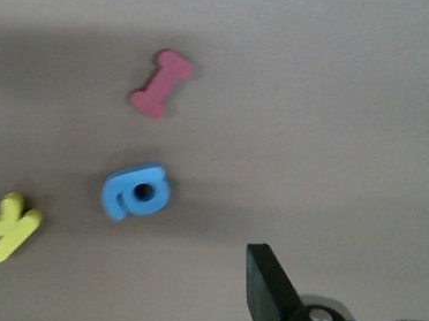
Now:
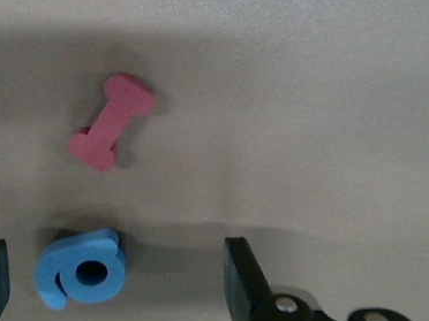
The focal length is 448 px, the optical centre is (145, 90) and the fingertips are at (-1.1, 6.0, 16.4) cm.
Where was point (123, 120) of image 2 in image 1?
[171, 82]
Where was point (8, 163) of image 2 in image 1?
[84, 114]
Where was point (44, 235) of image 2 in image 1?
[108, 166]
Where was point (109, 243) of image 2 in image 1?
[158, 171]
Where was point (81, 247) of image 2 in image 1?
[136, 174]
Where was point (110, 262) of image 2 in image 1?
[157, 185]
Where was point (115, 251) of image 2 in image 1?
[162, 177]
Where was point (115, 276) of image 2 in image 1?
[162, 195]
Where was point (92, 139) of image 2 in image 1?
[147, 96]
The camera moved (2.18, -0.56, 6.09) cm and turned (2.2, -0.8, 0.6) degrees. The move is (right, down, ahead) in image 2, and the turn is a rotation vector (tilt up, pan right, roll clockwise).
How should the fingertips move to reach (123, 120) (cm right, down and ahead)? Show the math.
In image 1: (171, 82)
Lens distortion: small
With the camera's turn undone = (171, 82) rotated by (-2.2, 0.8, -0.6) degrees = (177, 99)
Shift in x = 177 - 123 = 54 px
Pixels from centre = 177 - 145 = 32 px
Depth = (focal length * move right - pixels from centre * move ahead) / shift = (448 * 2.18 - 32 * 6.09) / 54 = (976.64 - 194.88) / 54 = 781.76 / 54 = 14.5 cm
Right of the camera = (x - centre x) * depth / focal length = (123 - 145) * 14.5 / 448 = -0.7 cm
Down from the camera = (y - centre y) * depth / focal length = (120 - 90) * 14.5 / 448 = 1.0 cm
Offset = (right, down, depth) - fingertips = (-0.7, 1.0, 14.5) - (-1.1, 6.0, 16.4) = (0.4, -5.0, -1.9) cm
If I closed now, would that point be between the fingertips? no
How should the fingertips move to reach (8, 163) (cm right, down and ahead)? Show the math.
In image 1: (84, 114)
Lens distortion: small
With the camera's turn undone = (84, 114) rotated by (-2.2, 0.8, -0.6) degrees = (91, 132)
Shift in x = 91 - 8 = 83 px
Pixels from centre = 91 - 145 = -54 px
Depth = (focal length * move right - pixels from centre * move ahead) / shift = (448 * 2.18 - (-54) * 6.09) / 83 = (976.64 - (-328.86)) / 83 = 1305.5 / 83 = 15.7 cm
Right of the camera = (x - centre x) * depth / focal length = (8 - 145) * 15.7 / 448 = -4.8 cm
Down from the camera = (y - centre y) * depth / focal length = (163 - 90) * 15.7 / 448 = 2.6 cm
Offset = (right, down, depth) - fingertips = (-4.8, 2.6, 15.7) - (-1.1, 6.0, 16.4) = (-3.7, -3.4, -0.7) cm
If I closed now, would that point be between the fingertips? no
